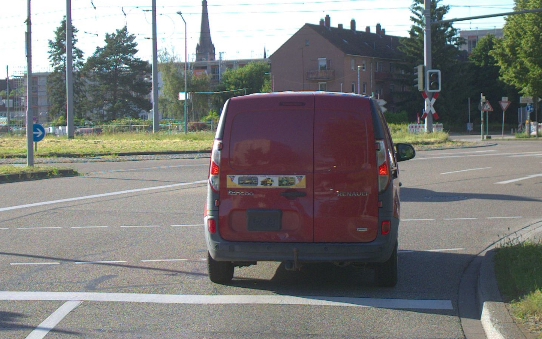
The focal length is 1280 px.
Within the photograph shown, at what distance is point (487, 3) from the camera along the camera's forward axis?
57.4 metres

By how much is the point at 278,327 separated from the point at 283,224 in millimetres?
1694

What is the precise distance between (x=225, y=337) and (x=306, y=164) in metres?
2.35

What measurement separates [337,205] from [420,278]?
2.08 metres

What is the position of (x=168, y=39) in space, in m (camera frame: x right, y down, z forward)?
(-5.74, -7.22, 71.51)

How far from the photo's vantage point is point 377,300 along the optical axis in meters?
11.0

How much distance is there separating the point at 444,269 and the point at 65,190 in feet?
42.9

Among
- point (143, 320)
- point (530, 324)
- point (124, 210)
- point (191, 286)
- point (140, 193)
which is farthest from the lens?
point (140, 193)

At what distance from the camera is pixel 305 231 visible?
10840 millimetres

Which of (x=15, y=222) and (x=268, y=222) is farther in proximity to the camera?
(x=15, y=222)

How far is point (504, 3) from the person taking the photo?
188 ft

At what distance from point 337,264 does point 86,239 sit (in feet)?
18.6

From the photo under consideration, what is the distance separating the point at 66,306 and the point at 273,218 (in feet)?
6.32

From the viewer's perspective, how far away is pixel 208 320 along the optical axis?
385 inches

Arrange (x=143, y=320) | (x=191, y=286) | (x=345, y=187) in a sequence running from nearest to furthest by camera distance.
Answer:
(x=143, y=320) → (x=345, y=187) → (x=191, y=286)

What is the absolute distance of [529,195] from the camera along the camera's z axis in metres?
24.0

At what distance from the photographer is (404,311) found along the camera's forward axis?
412 inches

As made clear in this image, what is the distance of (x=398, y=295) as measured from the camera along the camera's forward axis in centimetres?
1125

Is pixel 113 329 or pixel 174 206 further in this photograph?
pixel 174 206

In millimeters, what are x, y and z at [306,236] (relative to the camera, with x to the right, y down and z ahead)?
(295, 558, 10838)

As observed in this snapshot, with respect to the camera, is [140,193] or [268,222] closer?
[268,222]

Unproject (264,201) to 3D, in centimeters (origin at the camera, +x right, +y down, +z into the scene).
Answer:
(-6, 27, 1094)

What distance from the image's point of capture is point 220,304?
34.6ft
